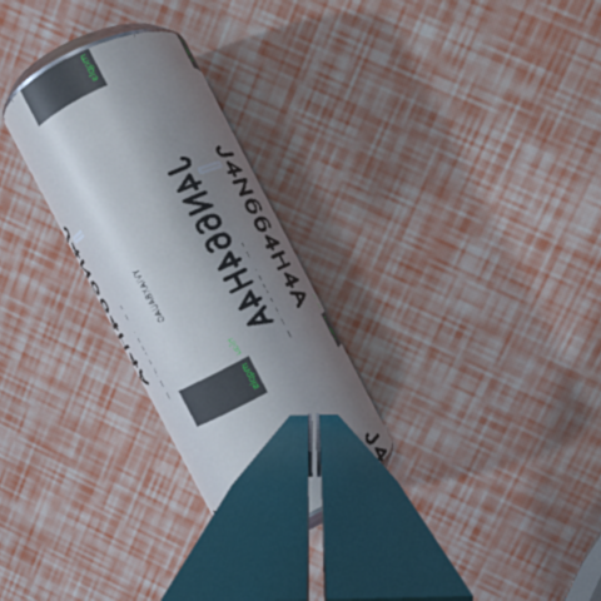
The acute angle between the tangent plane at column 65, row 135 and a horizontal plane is 10 degrees.
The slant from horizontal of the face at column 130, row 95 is 32 degrees.
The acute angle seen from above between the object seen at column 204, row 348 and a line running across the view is 62 degrees.
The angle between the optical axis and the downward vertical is 12 degrees.
